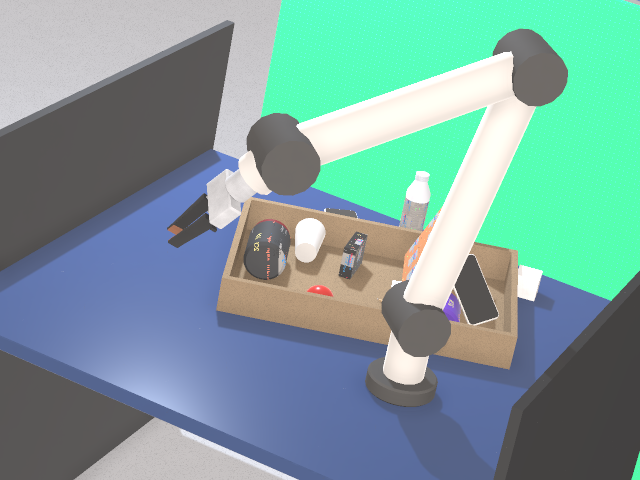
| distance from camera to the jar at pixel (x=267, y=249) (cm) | 420 |
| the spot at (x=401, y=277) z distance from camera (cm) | 436 |
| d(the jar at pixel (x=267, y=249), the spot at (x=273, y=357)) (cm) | 32 |
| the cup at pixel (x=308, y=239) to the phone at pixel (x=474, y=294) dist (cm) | 40 |
